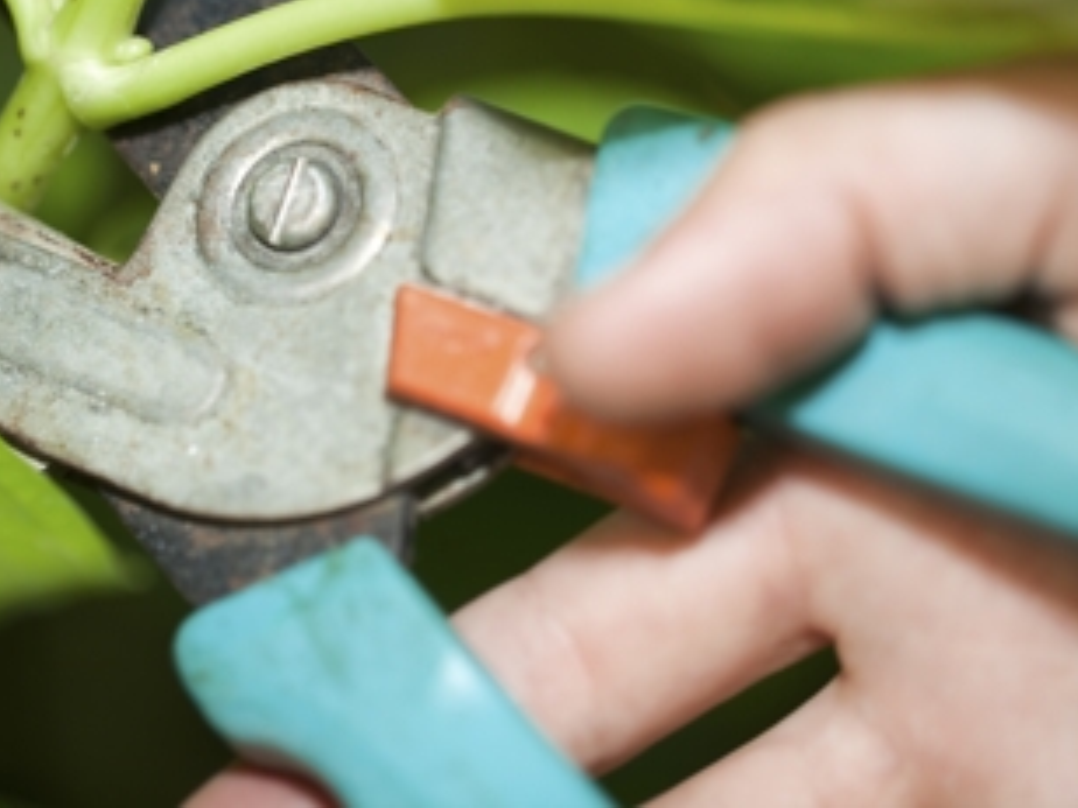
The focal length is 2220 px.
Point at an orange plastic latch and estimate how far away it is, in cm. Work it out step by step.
Location: (540, 417)
Edges: (393, 330), (712, 498)
Span in pixels = sqrt((712 - 393)^2 + (498 - 330)^2) = 361 px
Physical span: about 3.0 cm
Depth = focal length * physical span / span in pixels = 2220 * 3.0 / 361 = 18.4 cm
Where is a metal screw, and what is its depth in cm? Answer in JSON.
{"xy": [292, 204], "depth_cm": 19.5}
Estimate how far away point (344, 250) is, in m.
0.19
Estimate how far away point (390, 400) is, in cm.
18.8
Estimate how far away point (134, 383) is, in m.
0.19
